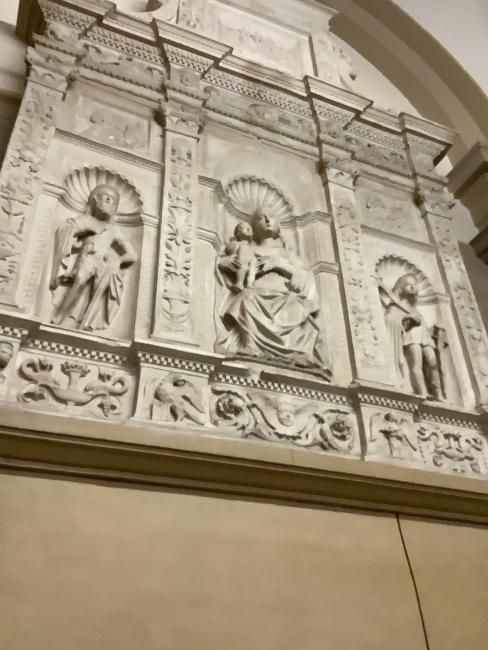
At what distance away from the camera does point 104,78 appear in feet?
8.53

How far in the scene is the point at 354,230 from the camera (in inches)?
107

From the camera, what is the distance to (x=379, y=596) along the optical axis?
1.71 metres

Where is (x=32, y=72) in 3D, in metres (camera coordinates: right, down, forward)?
(-0.83, -1.00, 2.36)

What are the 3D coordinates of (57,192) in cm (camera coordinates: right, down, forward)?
(-67, -48, 215)

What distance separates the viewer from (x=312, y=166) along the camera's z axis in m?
2.90

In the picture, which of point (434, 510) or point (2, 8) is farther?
point (2, 8)

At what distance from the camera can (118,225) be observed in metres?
2.20

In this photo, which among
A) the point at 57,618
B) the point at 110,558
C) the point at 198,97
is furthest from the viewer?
the point at 198,97

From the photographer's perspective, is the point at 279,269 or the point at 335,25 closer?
the point at 279,269

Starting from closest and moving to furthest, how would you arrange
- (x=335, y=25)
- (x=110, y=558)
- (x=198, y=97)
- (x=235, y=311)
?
(x=110, y=558), (x=235, y=311), (x=198, y=97), (x=335, y=25)

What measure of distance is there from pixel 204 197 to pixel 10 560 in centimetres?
156

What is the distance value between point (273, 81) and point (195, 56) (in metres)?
0.42

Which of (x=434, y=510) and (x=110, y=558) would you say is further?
(x=434, y=510)

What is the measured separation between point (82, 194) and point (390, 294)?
133 cm

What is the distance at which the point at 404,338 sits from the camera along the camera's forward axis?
248 centimetres

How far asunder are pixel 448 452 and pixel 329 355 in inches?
21.6

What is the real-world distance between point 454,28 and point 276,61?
146 centimetres

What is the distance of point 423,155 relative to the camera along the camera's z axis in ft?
10.7

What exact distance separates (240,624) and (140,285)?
3.67 ft

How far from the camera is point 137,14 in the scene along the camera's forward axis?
2815 millimetres

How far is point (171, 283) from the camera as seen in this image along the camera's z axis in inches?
83.2

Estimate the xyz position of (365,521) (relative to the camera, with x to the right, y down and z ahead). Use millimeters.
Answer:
(368, 597, 1826)
